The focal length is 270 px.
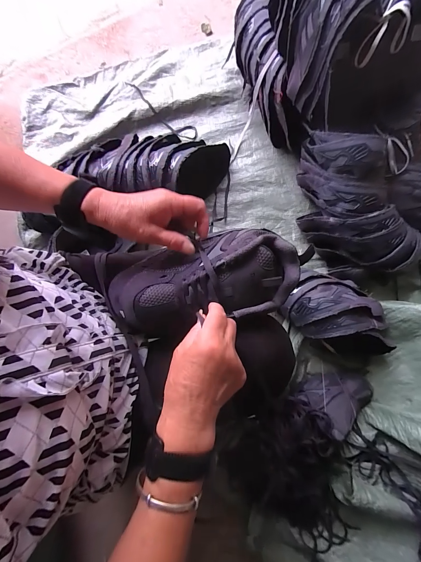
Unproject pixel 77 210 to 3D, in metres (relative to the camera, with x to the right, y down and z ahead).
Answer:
(-0.157, -0.083, 0.320)

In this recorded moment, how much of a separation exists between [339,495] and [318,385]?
0.816ft

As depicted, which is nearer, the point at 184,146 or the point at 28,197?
the point at 28,197

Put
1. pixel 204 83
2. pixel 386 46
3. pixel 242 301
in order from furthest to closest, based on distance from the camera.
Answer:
pixel 204 83
pixel 386 46
pixel 242 301

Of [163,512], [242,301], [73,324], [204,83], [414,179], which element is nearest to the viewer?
[163,512]

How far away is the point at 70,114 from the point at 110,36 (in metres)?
0.326

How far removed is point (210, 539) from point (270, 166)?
1.056m

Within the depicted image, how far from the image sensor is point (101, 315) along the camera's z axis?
14.14 inches

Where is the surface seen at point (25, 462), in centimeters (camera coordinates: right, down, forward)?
(-13.3, 13.1, 19.6)

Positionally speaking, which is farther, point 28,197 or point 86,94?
point 86,94

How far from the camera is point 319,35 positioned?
53.8 centimetres

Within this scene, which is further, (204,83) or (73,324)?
(204,83)

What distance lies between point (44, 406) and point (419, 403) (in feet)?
2.774

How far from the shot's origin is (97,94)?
0.880 meters

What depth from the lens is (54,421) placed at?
217 millimetres

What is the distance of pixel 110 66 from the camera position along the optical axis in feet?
2.896

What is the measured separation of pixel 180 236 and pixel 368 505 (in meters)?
0.734

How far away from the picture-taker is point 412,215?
0.695 m

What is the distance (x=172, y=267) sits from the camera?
1.180 feet

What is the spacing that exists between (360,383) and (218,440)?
387 mm

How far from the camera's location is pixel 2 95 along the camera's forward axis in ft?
2.924

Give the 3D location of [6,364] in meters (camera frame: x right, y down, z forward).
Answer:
(-0.154, 0.063, 0.204)

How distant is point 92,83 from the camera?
34.56 inches
